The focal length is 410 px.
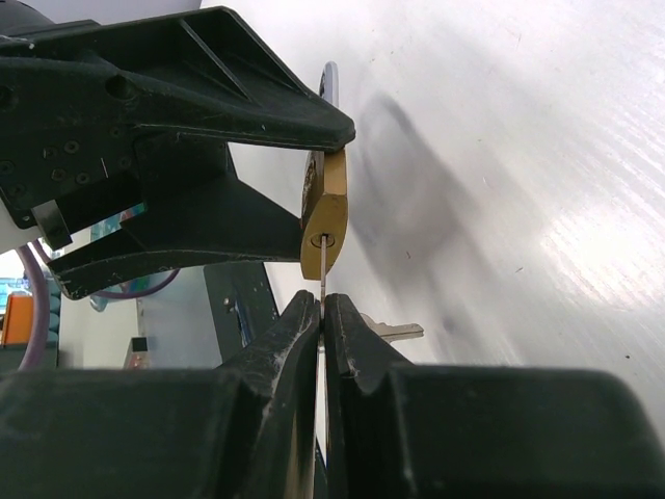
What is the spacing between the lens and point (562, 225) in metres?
0.15

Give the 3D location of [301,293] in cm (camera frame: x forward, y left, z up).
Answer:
(13.3, 1.0, -1.5)

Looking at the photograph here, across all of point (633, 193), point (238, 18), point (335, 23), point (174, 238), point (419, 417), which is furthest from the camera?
point (335, 23)

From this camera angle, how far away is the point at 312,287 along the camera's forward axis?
0.30m

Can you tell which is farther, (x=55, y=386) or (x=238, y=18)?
(x=238, y=18)

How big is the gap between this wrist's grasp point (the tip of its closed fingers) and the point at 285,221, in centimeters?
6.8

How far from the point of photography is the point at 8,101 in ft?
0.38

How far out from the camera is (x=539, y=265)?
0.16 meters

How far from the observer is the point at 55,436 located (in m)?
0.03

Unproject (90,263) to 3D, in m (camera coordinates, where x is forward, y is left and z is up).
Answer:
(0.170, 0.103, -0.006)

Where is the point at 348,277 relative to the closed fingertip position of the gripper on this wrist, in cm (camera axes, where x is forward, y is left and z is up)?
(10.8, -1.2, 0.1)

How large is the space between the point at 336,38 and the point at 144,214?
183mm

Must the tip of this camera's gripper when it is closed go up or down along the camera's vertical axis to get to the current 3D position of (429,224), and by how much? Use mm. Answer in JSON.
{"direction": "up", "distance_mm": 31}

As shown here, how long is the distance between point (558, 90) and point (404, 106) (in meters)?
0.09

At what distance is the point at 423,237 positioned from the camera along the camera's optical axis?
8.15 inches

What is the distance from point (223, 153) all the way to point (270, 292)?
0.533 feet

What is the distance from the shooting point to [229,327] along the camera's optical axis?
0.42 m

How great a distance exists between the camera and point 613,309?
13.6cm

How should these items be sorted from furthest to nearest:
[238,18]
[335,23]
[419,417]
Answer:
[335,23]
[238,18]
[419,417]

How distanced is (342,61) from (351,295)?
6.19 inches

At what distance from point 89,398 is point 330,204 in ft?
0.40

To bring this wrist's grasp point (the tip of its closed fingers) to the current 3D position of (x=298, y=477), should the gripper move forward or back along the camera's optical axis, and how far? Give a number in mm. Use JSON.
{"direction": "back", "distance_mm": 82}

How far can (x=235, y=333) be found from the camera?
404 millimetres

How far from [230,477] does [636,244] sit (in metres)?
0.15

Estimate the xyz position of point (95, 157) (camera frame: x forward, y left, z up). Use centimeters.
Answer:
(15.9, 9.5, 3.6)

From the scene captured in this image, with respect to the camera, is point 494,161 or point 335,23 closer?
point 494,161

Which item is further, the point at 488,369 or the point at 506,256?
the point at 506,256
